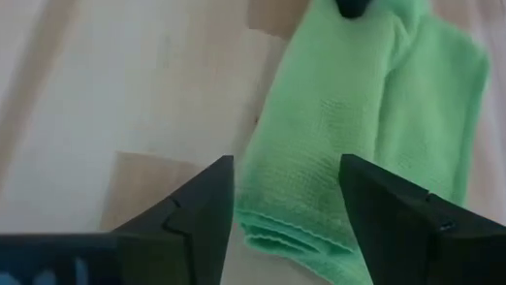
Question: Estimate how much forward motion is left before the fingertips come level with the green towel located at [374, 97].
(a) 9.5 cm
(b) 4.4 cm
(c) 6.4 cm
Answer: b

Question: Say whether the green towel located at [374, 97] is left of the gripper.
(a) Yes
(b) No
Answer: b

